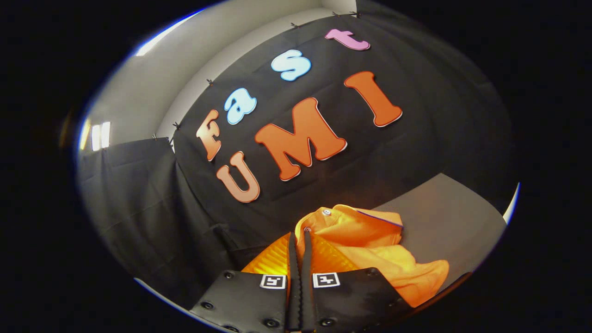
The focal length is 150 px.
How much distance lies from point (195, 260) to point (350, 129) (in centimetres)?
134.2

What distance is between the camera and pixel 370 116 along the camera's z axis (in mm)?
603

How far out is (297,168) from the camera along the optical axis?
29.93 inches

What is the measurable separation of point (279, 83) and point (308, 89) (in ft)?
0.637

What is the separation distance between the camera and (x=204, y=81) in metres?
0.982

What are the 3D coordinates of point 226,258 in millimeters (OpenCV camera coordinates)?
(-551, 744, 869)

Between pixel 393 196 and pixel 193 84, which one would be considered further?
pixel 193 84

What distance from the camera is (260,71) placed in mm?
755

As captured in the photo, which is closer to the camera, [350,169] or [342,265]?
[342,265]

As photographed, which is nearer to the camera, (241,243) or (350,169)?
(350,169)

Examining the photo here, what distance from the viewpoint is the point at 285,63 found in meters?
0.689

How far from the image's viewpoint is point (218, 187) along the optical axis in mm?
1009

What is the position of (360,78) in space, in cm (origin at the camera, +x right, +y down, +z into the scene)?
(30.1, -54.3, 57.6)

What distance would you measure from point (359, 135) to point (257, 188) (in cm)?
64.6

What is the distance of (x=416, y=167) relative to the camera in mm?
576

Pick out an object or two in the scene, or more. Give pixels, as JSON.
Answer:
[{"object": "orange garment", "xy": [370, 240]}, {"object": "white wall", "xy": [152, 83]}]

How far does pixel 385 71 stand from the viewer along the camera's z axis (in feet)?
1.707

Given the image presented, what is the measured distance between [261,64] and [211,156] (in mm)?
836
